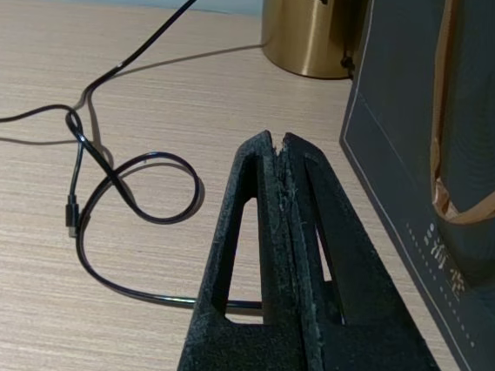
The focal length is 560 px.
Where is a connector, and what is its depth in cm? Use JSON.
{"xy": [72, 200], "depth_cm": 40.2}
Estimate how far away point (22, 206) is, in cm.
40.7
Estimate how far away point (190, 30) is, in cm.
60.8
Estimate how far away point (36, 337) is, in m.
0.331
